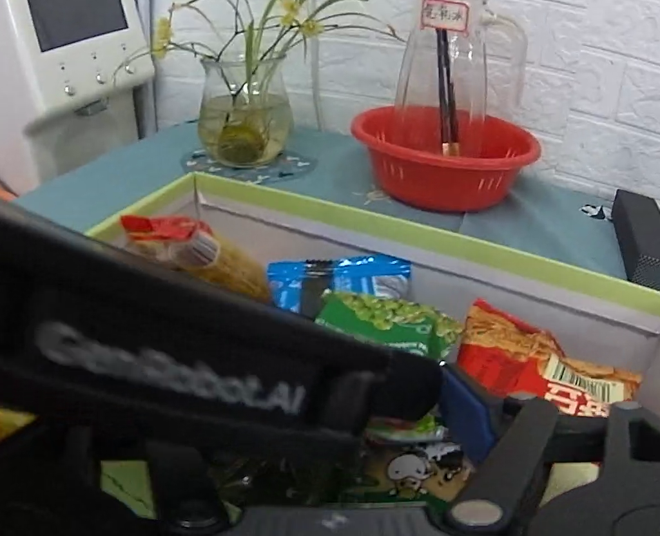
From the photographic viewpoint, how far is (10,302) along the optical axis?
39 mm

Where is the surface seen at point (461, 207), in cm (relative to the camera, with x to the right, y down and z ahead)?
(12.0, -5.6, 42.7)

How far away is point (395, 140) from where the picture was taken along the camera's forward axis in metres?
0.487

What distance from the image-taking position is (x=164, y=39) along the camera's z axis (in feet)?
1.688

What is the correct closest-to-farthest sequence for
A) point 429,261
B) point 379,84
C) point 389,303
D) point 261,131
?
point 389,303 < point 429,261 < point 261,131 < point 379,84

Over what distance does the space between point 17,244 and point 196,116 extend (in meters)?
0.743

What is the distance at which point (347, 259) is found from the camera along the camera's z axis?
0.249 metres

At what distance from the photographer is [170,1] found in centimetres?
62.7

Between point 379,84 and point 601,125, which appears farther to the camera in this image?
point 379,84

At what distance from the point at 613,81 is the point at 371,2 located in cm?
29.6

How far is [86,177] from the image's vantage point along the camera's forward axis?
0.508 m

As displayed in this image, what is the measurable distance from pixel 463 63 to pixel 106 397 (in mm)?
457

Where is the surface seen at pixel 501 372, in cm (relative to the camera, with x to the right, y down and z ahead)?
(6.3, 3.9, 16.7)

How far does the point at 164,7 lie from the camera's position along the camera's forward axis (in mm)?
637

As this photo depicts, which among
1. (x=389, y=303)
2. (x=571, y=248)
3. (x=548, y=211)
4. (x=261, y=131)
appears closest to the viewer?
(x=389, y=303)

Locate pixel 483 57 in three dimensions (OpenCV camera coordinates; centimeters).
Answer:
(14.6, -20.0, 41.1)

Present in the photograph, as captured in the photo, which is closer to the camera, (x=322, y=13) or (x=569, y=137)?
(x=569, y=137)

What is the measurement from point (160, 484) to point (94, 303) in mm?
35

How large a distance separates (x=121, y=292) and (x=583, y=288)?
8.18 inches

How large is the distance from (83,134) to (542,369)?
0.714m

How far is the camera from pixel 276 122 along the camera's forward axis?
0.514m

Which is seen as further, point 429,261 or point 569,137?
point 569,137

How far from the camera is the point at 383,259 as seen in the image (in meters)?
0.241
